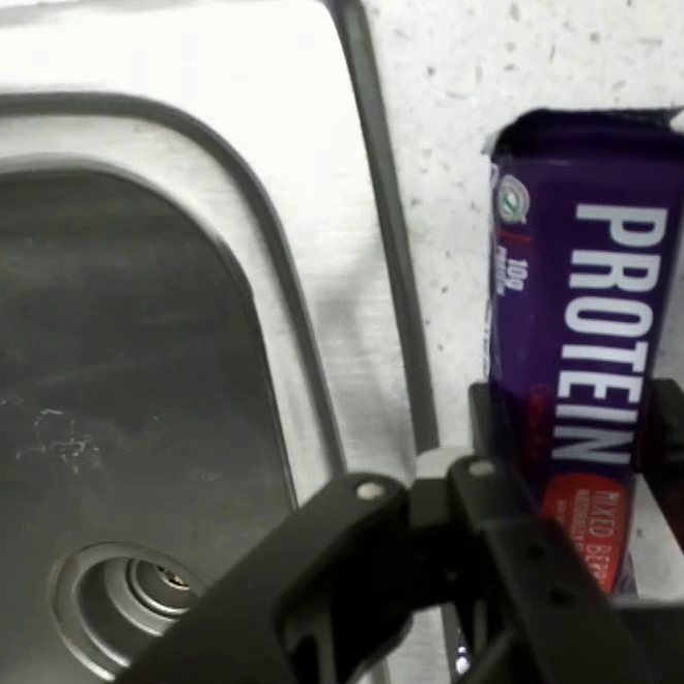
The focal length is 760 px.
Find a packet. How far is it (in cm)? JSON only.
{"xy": [586, 295], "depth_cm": 14.3}
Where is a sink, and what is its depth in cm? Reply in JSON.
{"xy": [342, 295], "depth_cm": 21.2}
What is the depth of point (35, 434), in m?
0.414
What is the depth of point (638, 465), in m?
0.160
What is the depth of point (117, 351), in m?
0.384
